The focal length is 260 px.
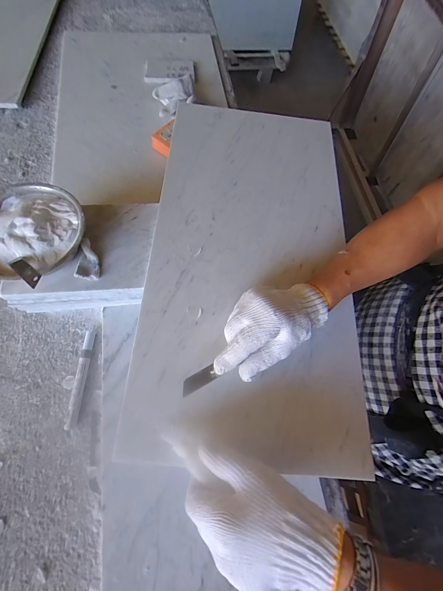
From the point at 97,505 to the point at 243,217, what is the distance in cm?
46.6

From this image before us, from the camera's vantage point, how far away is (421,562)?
471 millimetres

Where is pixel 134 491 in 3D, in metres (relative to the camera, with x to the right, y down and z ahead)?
(-0.117, 0.264, 0.346)

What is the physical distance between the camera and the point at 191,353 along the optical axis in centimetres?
34.1

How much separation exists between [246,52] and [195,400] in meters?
2.487

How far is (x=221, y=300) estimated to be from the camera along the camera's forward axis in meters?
0.378

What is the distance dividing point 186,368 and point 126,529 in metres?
0.224

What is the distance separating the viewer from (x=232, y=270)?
397 millimetres

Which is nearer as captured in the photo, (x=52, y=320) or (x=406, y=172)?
(x=52, y=320)

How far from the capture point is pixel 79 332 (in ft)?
1.397

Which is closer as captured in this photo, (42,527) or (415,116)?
(42,527)

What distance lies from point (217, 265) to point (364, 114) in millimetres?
1718

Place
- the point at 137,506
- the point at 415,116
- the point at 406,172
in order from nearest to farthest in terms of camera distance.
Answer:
1. the point at 137,506
2. the point at 415,116
3. the point at 406,172

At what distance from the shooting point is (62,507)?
33.8 cm

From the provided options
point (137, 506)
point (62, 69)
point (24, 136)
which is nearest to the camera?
point (137, 506)

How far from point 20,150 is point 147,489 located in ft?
2.246

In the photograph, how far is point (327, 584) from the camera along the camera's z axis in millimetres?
204

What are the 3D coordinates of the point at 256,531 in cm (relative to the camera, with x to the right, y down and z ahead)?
(2.8, 19.4, 21.5)

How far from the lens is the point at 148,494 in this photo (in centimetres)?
34.7

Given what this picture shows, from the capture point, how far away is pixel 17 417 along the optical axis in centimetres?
37.0

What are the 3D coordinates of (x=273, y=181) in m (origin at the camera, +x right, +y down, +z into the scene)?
(0.090, -0.202, 0.475)

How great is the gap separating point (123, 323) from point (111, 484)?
0.745 ft

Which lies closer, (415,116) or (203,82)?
(203,82)
